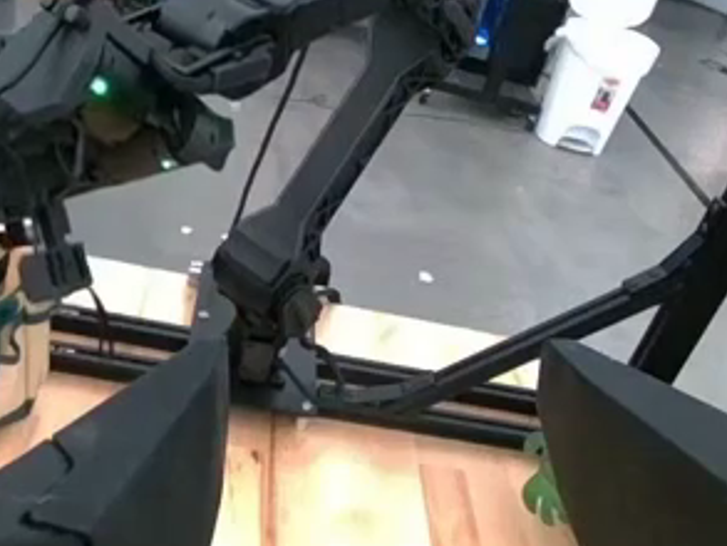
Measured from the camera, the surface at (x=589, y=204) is 3.61 meters away.
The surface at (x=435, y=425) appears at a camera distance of 0.79 meters.
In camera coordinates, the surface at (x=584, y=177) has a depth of 3.84 meters.
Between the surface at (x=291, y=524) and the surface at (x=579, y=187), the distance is 3.31 meters.
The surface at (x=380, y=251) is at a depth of 2.78 meters.
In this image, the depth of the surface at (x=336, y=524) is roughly 0.67 meters.
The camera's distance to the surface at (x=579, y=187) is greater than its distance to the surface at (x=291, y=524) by 3.09 meters.
